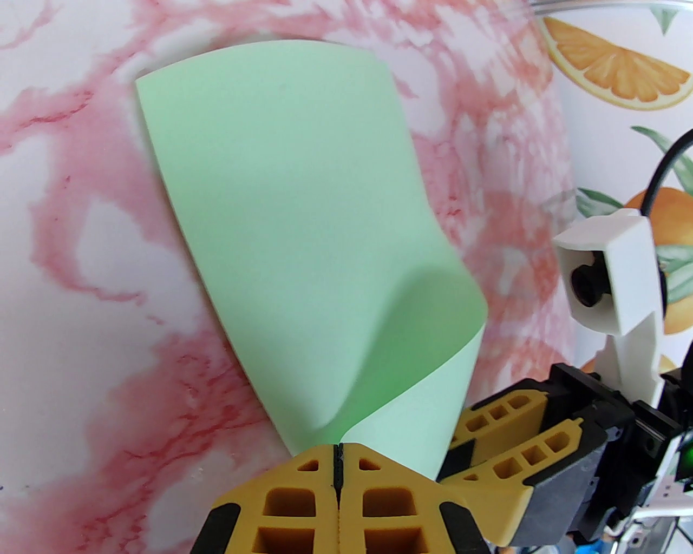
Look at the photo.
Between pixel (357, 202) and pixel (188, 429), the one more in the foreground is pixel (188, 429).
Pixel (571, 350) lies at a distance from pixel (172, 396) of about sixty-two centimetres.
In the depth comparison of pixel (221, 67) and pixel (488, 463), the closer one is pixel (221, 67).
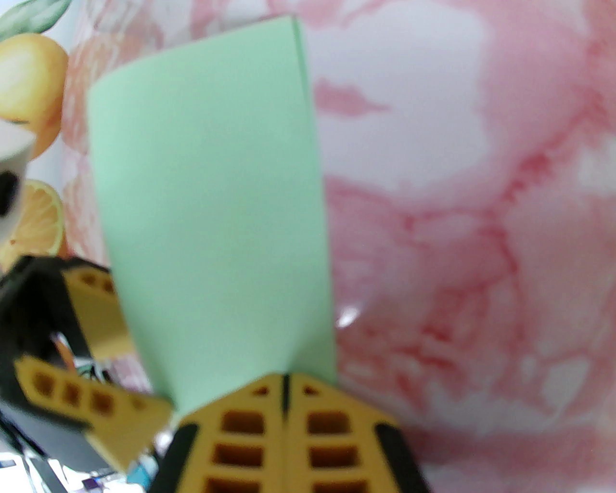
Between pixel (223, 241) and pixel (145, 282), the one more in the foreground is pixel (223, 241).
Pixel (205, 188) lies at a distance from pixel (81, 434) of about nine centimetres.
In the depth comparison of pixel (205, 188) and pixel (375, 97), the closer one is pixel (375, 97).
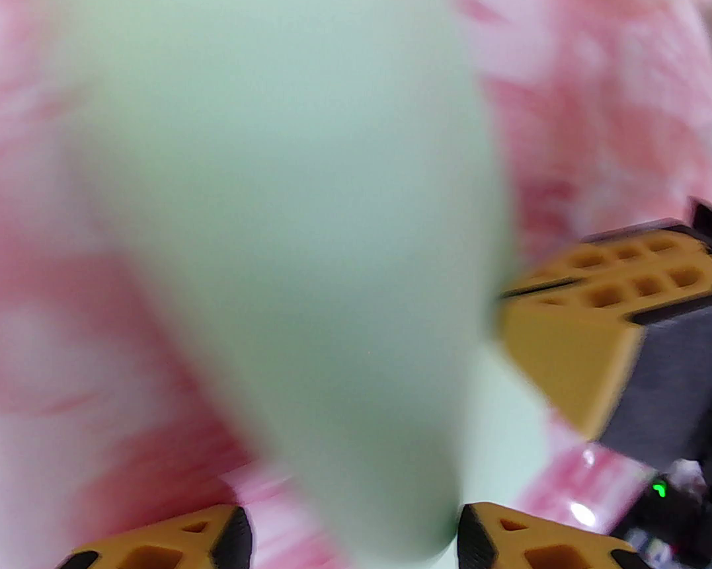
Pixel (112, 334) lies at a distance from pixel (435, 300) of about seven centimetres.
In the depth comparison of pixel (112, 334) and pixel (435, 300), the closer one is pixel (112, 334).
